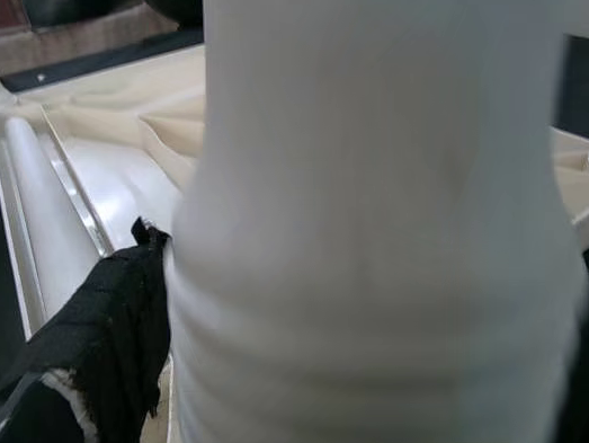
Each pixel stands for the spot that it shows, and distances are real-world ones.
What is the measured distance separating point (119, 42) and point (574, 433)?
3.773ft

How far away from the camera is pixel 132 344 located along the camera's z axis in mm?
71

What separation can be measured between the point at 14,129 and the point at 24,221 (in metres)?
0.196

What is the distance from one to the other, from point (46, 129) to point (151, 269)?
18.32 inches

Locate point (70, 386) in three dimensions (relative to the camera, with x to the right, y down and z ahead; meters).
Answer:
(-0.028, 0.020, 0.058)

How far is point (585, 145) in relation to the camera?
0.940 ft

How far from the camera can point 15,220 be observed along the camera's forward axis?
0.988 ft

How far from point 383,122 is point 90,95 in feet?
1.738

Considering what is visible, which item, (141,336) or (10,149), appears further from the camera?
(10,149)

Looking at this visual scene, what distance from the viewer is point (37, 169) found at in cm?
36.3

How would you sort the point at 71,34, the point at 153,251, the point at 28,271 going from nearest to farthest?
the point at 153,251 → the point at 28,271 → the point at 71,34

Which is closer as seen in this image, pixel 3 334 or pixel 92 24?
pixel 3 334

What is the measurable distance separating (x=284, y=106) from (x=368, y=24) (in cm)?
1.5

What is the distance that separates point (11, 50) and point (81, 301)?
1.094m

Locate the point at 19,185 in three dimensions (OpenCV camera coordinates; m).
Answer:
(-0.206, -0.027, 0.341)

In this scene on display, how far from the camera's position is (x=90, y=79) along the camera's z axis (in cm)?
53.0

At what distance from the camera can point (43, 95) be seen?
1.669 ft

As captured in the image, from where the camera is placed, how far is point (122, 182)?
1.238 feet

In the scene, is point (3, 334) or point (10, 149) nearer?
point (3, 334)

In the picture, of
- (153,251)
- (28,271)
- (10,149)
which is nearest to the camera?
(153,251)

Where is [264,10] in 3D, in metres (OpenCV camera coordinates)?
(-0.004, -0.028, 0.059)

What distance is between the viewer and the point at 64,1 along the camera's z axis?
95.0 cm

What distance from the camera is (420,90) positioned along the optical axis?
59 mm
